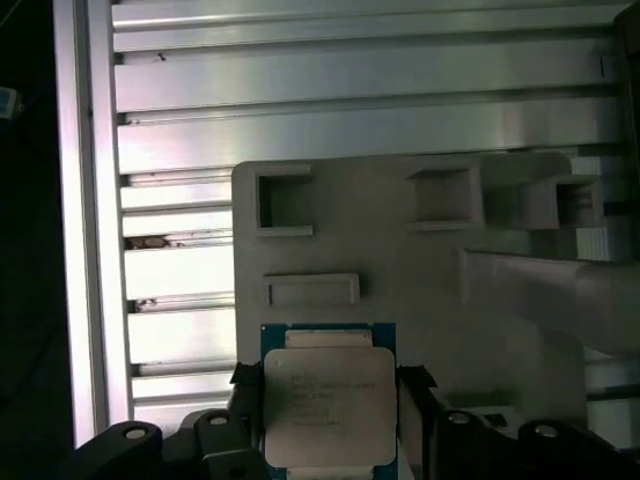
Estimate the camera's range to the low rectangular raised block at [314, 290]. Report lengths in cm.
That's 27.2 centimeters.

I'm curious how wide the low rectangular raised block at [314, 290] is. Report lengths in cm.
1.9 centimeters or so.

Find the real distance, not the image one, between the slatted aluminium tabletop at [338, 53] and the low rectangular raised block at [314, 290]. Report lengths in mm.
About 153 millimeters apart.

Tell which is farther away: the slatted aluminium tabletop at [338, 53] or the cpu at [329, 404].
My answer is the slatted aluminium tabletop.

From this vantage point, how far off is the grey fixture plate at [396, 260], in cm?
28.6 centimeters.

